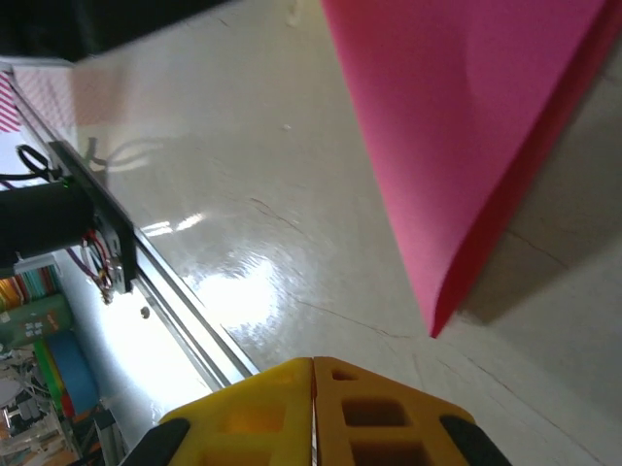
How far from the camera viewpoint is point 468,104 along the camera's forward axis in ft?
0.270

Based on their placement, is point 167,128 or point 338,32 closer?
point 338,32

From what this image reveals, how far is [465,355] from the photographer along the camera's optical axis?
10.4 centimetres

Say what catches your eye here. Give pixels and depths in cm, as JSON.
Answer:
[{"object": "rail", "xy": [146, 262], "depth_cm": 29.3}, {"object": "paper", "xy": [466, 116], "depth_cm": 8.3}]

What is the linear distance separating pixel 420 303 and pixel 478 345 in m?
0.018

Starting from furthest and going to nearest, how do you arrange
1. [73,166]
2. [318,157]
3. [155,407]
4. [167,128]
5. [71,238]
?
1. [155,407]
2. [73,166]
3. [71,238]
4. [167,128]
5. [318,157]

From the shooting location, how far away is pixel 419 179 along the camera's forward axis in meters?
0.096

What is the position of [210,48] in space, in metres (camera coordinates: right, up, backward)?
(-0.039, 0.075, -0.153)

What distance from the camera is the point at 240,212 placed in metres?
0.171

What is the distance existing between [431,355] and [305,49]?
0.329 feet

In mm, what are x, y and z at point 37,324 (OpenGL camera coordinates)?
(-465, -156, -653)

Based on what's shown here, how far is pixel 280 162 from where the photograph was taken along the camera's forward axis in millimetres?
140

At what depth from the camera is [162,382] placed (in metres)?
0.353

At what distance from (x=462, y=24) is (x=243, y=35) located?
3.28 inches

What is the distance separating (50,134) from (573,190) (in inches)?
19.86

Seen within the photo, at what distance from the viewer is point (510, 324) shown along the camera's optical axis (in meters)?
0.093

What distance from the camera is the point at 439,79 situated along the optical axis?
0.280 feet

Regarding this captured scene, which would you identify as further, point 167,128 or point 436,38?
point 167,128
